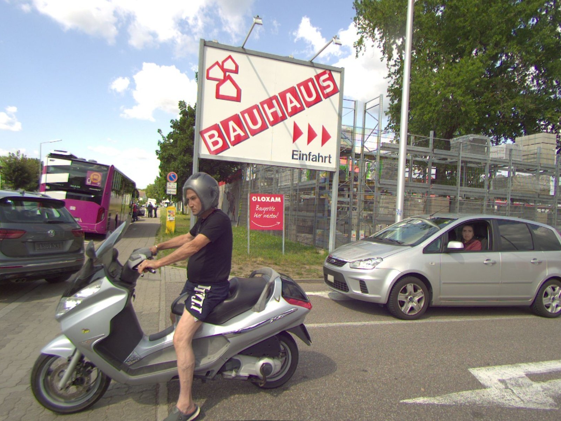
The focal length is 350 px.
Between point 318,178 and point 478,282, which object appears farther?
point 318,178

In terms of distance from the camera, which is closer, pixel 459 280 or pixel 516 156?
pixel 459 280

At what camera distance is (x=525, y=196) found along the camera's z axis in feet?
48.0

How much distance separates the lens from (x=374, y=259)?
213 inches

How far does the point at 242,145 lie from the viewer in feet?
30.6

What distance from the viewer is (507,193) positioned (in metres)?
14.0

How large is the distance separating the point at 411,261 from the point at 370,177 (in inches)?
332

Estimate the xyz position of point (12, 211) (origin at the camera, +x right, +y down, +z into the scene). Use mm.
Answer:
(-4070, 12, 5040)

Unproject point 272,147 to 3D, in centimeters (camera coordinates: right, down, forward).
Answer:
(-23, -167, 962)

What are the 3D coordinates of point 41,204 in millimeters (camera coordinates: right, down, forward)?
(-3886, -97, 5435)

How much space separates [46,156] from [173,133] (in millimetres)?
10600

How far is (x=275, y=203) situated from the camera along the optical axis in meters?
10.0

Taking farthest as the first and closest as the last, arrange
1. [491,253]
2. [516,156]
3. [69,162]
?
[516,156], [69,162], [491,253]

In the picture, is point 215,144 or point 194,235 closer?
point 194,235

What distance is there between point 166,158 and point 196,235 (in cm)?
2256

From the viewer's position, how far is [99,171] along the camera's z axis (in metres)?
13.6

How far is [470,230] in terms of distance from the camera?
597cm

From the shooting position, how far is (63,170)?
516 inches

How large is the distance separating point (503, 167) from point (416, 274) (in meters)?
14.0

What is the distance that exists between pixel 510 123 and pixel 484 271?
21896mm

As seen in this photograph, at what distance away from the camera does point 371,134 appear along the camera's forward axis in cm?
1158

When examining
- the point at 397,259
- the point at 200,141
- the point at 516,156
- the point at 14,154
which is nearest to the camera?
the point at 397,259

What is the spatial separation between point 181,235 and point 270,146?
707 cm
